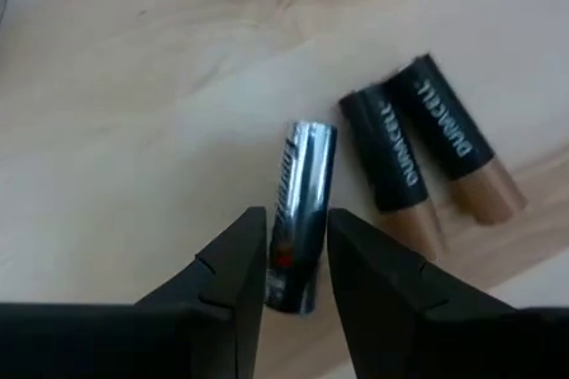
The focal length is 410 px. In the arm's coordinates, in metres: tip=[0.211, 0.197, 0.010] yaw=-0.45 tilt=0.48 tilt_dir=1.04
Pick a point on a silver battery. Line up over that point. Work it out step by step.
Silver battery: pixel (302, 212)
Going straight down, the gripper lands at: (297, 230)
Offset right in the picture ≈ 0.001 m
Offset up in the picture ≈ 0.004 m
Picture right, in the arm's axes = (cos(yaw), sin(yaw)) = (cos(-0.45), sin(-0.45)) = (0.900, -0.435)
Picture up, in the arm's axes = (-sin(yaw), cos(yaw)) = (0.435, 0.900)
Move = offset right × picture right + offset up × picture up = 0.001 × (0.900, -0.435) + 0.004 × (0.435, 0.900) = (0.003, 0.003) m
Target = tip + move = (0.211, 0.197) + (0.003, 0.003) = (0.214, 0.200) m
Distance to move = √(0.003² + 0.003²) = 0.004 m
Lined up before moving (within 0.02 m)? 0.004 < 0.02, so yes
